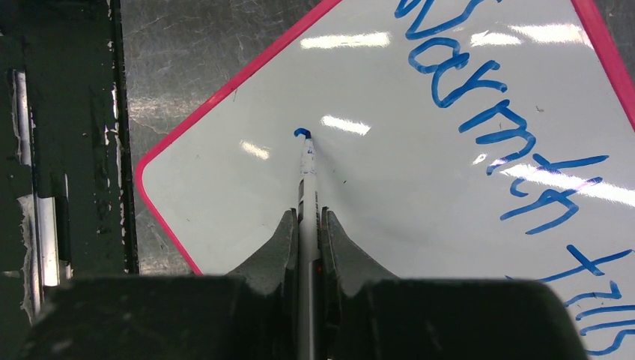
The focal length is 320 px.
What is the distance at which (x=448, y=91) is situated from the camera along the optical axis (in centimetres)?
15.2

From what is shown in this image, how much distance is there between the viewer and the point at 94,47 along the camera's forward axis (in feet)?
0.851

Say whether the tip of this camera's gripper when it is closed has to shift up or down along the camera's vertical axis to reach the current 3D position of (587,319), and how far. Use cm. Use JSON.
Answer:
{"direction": "down", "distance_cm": 5.6}

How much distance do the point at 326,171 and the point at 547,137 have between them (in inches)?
4.23

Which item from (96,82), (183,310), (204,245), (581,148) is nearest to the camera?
(183,310)

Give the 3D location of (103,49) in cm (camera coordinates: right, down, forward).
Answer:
(-17.3, -10.7, 26.1)

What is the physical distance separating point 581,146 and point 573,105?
1.9 cm

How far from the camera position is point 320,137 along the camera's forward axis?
180 mm

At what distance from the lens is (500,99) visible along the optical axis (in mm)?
146

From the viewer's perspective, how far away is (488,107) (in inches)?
5.87

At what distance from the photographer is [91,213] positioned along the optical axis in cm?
25.9

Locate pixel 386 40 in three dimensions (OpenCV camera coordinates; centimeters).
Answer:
(3.4, -6.7, 15.3)

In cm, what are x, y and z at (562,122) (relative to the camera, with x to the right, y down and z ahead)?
(10.9, -2.6, 14.2)

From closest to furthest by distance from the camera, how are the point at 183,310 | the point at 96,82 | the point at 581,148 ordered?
the point at 183,310
the point at 581,148
the point at 96,82

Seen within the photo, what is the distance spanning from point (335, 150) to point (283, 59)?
0.183ft

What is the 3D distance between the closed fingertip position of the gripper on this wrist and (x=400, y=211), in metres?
0.058

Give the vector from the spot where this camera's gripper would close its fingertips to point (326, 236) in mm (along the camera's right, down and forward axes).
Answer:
(5, 1, -46)

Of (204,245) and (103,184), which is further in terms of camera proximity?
(103,184)

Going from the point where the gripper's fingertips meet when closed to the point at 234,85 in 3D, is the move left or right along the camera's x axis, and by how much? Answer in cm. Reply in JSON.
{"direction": "left", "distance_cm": 4.6}

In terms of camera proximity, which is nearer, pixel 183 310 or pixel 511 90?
pixel 183 310

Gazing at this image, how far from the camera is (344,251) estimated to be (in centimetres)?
9.2

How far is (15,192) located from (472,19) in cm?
32.2

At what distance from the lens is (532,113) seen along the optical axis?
0.144 m

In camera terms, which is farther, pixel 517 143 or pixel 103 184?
pixel 103 184

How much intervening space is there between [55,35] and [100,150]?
0.094m

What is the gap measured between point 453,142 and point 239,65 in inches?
8.11

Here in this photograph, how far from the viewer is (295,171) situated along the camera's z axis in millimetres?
193
